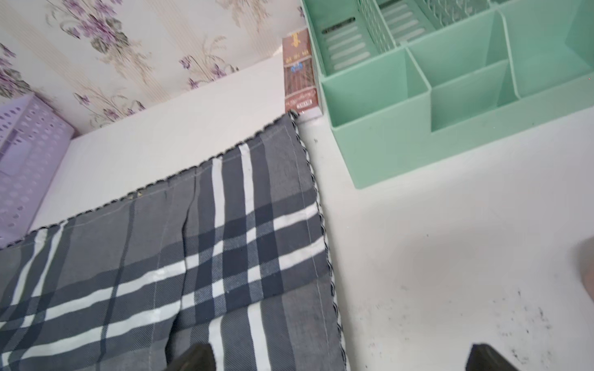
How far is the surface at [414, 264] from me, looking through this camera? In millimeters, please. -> About 227 millimeters
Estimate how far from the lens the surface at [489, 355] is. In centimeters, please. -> About 7.3 centimeters
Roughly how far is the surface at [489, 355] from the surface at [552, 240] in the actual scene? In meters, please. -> About 0.191 meters
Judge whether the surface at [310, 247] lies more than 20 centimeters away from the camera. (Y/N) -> Y
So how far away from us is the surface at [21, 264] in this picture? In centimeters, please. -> About 44.4 centimeters
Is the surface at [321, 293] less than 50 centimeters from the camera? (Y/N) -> Y
